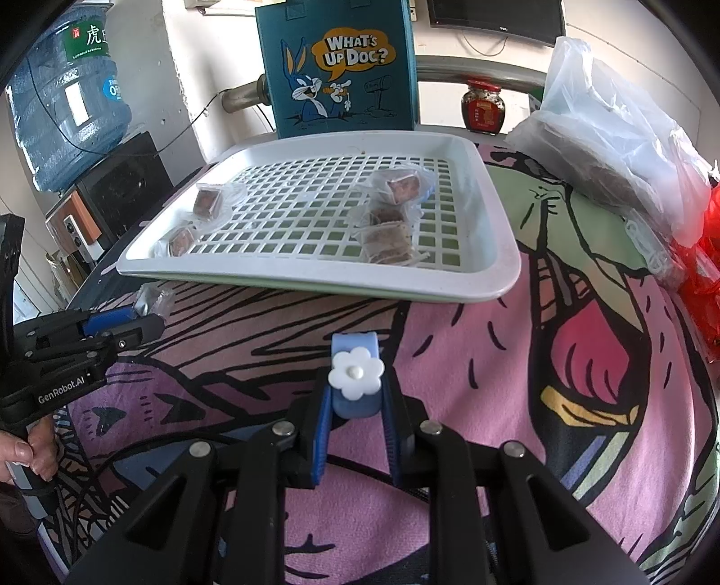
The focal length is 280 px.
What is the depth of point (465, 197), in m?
0.202
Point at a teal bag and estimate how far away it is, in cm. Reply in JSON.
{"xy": [341, 69], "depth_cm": 33.7}
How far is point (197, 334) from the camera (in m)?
0.162
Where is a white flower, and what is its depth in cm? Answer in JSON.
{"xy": [356, 372], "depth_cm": 10.5}
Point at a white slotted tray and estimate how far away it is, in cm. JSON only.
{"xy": [286, 236], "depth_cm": 19.6}
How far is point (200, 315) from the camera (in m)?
0.173
